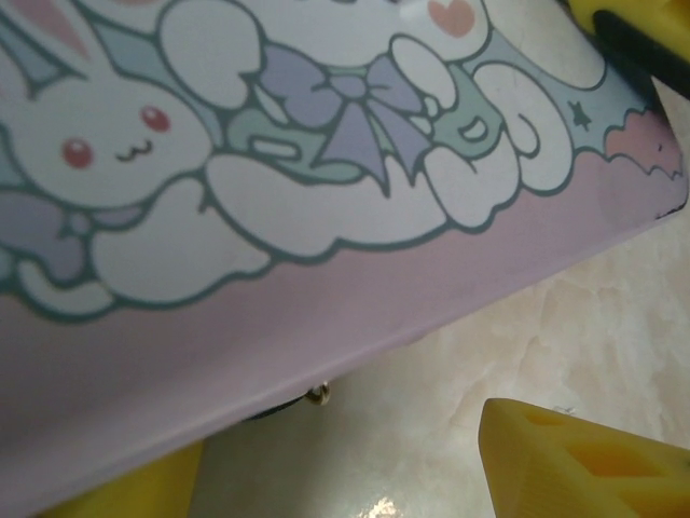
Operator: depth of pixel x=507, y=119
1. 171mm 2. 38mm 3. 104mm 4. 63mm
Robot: 4
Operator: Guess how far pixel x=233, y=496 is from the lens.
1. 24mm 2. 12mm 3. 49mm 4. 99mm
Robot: 4
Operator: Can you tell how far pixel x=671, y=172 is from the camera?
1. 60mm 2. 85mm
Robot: 2
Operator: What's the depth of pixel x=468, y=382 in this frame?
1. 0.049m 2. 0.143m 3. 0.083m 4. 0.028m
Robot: 2
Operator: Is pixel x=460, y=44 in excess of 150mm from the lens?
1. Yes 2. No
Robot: 2
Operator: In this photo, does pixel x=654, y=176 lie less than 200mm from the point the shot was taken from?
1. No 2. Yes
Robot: 2
